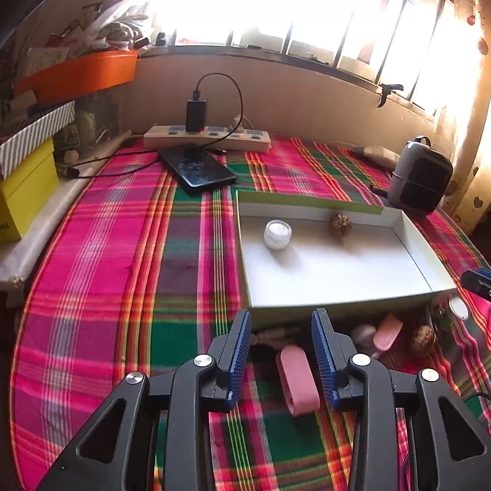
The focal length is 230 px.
### Compare the dark phone seen at (195, 169) with the walnut seen at (340, 224): which one is closer to the camera?
Options: the walnut | the dark phone
the walnut

### Teleop here, how wide is the walnut seen at (340, 224) so I can set the jaws? A rough figure will do.
0.03 meters.

### Distance of the power strip seen at (159, 137) from the lens?
Options: 0.24 meters | 0.16 meters | 0.35 meters
0.35 meters

